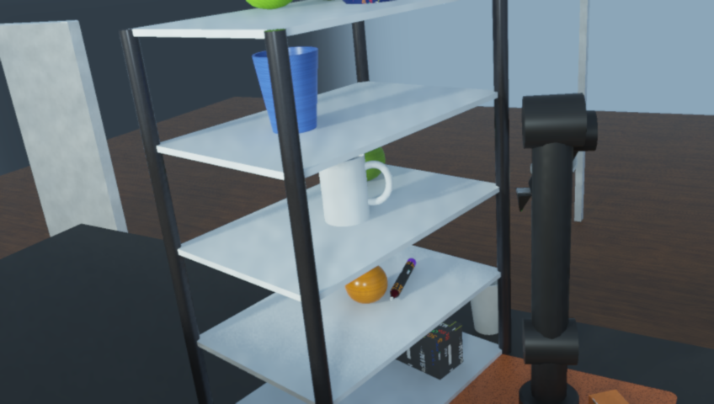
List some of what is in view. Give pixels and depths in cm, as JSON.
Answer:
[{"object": "mug", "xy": [350, 191], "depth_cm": 90.7}, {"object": "marker", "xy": [402, 278], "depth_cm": 104.6}]

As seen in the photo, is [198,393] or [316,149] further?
[198,393]

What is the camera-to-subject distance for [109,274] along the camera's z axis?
5.124 ft

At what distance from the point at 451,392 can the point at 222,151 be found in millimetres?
523

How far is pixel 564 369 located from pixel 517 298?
5.606 ft

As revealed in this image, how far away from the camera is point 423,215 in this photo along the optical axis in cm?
93.4

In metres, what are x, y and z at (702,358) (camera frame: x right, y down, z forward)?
(0.553, 0.251, 1.058)

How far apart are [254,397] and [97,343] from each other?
40.1 centimetres

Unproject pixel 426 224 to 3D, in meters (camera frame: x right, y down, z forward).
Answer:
(0.095, 0.031, 0.904)

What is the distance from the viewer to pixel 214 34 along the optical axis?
0.697 meters

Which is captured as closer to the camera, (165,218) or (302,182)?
(302,182)

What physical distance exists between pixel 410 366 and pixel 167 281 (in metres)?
0.663

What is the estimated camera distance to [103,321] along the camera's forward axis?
1.351 meters

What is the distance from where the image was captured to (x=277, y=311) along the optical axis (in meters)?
1.013

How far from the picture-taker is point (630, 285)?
2603 millimetres

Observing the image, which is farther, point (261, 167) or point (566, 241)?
point (566, 241)

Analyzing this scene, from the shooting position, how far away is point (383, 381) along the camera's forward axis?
3.497 feet

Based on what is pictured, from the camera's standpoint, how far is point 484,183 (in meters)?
1.036
